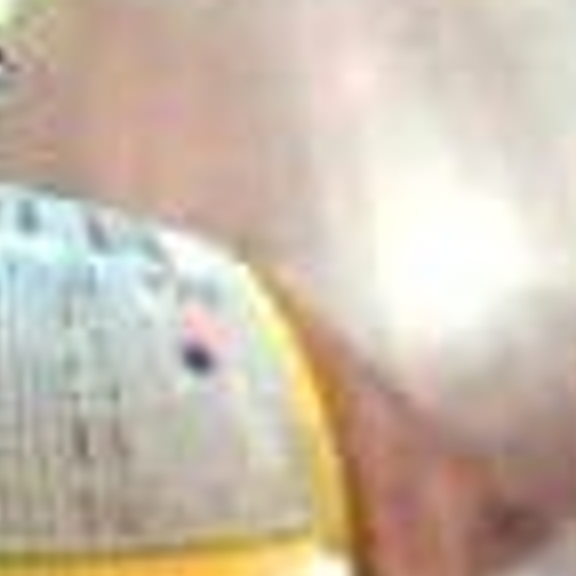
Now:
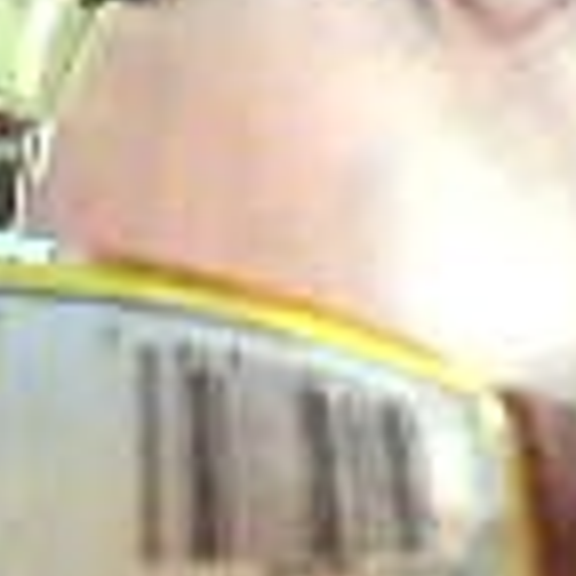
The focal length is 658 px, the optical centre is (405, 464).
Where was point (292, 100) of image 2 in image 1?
out of view
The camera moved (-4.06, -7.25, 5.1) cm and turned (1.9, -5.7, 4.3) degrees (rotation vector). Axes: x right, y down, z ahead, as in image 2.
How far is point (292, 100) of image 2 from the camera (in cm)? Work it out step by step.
Same point in image 1: out of view, so can't triangulate
Depth: about 15.0 cm
